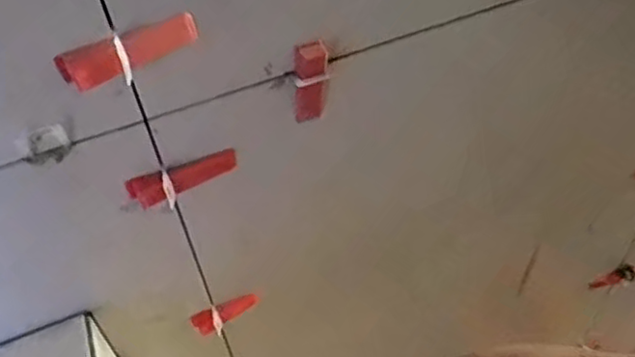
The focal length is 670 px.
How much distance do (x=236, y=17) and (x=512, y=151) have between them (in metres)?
0.504

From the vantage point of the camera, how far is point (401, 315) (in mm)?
940

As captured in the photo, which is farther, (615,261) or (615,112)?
(615,261)

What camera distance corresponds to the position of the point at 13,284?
582 millimetres

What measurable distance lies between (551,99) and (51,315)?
23.06 inches

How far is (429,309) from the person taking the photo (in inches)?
37.10

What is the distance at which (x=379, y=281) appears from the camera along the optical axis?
3.003 feet

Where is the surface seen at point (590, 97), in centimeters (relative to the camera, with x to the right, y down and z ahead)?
(31.7, -9.4, 77.7)

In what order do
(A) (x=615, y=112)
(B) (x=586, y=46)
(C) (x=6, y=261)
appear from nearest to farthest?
(C) (x=6, y=261) → (B) (x=586, y=46) → (A) (x=615, y=112)

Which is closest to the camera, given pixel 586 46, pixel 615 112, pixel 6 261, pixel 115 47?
pixel 115 47

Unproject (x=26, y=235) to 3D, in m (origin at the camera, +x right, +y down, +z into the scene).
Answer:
(-0.249, 0.049, 0.572)

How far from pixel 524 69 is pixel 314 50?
35.0 cm

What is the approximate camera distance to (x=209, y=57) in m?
0.459

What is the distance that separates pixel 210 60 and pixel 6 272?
28.0 cm

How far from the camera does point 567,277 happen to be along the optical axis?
105.7 centimetres

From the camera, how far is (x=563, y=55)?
0.718 meters

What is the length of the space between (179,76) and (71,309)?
0.864ft

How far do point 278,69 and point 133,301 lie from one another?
274mm

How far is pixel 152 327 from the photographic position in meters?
0.655

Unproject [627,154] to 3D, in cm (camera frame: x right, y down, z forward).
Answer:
(39.6, -3.0, 85.3)

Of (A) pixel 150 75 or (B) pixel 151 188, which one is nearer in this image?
(A) pixel 150 75

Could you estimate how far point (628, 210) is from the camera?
0.941m

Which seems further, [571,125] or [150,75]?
[571,125]
